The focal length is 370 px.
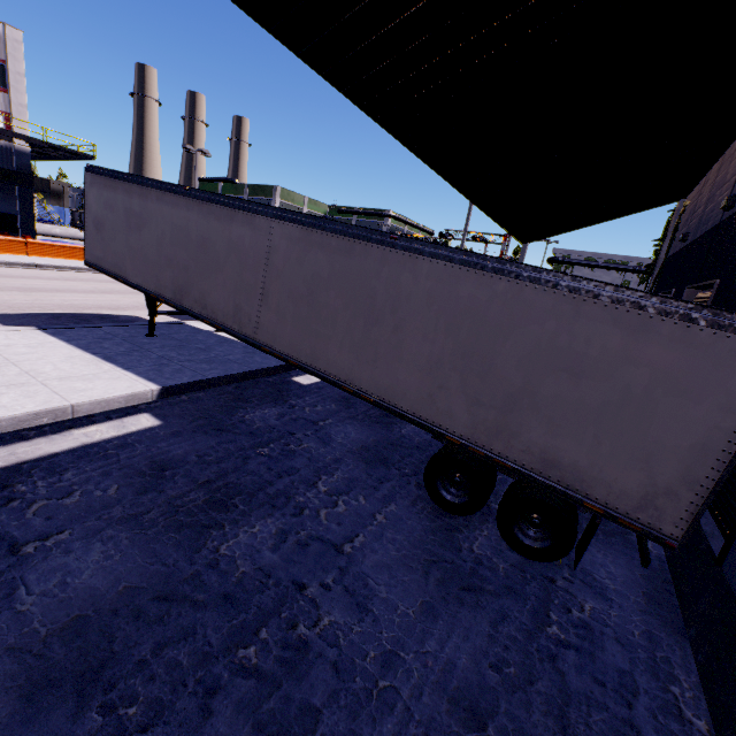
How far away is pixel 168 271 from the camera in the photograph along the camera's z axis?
9.11m

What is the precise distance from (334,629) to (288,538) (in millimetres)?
1323

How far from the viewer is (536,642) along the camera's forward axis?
423 cm

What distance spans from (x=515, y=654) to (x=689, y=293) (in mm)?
10624

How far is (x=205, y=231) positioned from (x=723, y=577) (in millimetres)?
10114

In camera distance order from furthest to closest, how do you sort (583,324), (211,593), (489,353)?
(489,353)
(583,324)
(211,593)

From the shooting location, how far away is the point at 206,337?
1120 cm

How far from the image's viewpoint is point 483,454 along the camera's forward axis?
18.3 ft

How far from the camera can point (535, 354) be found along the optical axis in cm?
504

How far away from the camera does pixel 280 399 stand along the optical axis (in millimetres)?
8875

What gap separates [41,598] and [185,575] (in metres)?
1.23

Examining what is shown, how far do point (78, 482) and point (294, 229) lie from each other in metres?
5.22

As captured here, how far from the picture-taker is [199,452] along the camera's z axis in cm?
621

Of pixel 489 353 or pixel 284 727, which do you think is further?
pixel 489 353

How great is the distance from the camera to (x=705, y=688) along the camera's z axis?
3.74 metres

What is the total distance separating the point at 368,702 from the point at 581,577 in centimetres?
375

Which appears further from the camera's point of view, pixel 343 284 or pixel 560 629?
pixel 343 284

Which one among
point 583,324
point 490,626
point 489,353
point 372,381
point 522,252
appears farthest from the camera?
point 522,252

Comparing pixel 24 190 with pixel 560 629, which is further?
pixel 24 190

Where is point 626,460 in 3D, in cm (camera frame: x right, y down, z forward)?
(327, 117, 466)

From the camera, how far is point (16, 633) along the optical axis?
3205mm

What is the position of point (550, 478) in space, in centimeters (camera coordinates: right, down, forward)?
(256, 156, 516)

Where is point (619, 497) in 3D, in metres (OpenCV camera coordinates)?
(3.25, 1.67, 4.75)
